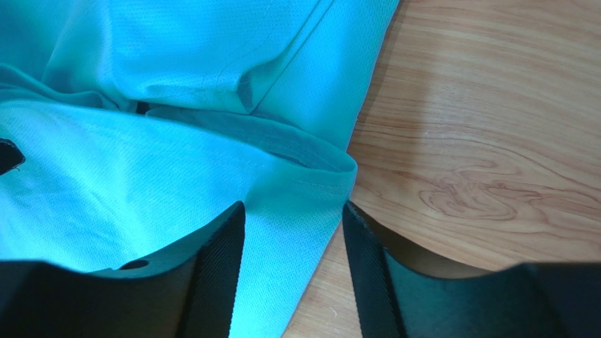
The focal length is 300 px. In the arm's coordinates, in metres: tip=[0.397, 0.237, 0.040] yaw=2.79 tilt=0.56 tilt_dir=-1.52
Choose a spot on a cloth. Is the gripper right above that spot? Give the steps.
Cloth: pixel (249, 69)
Going straight down, the gripper lands at: (296, 201)
Error right in the image ≈ -0.019 m
Error up in the image ≈ 0.062 m
Image right, in the arm's axes = (cos(yaw), sin(yaw)) = (cos(2.79), sin(2.79)) = (-0.939, 0.344)
Image up, in the arm's axes = (-sin(yaw), cos(yaw)) = (-0.344, -0.939)
Move = error right * image right + error up * image up = -0.019 * (-0.939, 0.344) + 0.062 * (-0.344, -0.939) = (-0.003, -0.065) m
Goal = tip + move = (0.397, 0.237) + (-0.003, -0.065) = (0.394, 0.172) m
Distance to move = sqrt((-0.003)^2 + (-0.065)^2) = 0.065 m
Lined up (within 0.02 m)? 0.065 >= 0.02, so no
